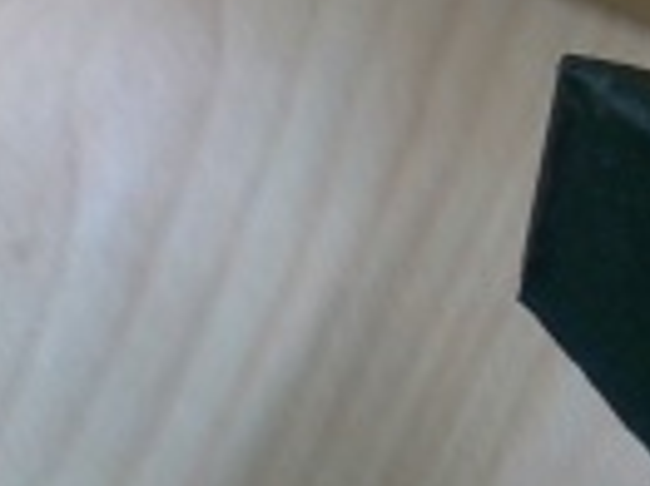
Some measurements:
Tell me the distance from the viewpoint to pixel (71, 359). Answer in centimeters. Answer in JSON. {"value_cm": 15.7}
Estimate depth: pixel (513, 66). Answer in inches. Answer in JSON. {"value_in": 6.6}
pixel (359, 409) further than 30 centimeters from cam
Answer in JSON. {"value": false}
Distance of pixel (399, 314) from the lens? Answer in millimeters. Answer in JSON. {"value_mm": 158}
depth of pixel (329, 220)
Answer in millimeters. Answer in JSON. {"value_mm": 162}
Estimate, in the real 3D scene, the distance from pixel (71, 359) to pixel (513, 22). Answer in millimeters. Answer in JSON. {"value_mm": 83}
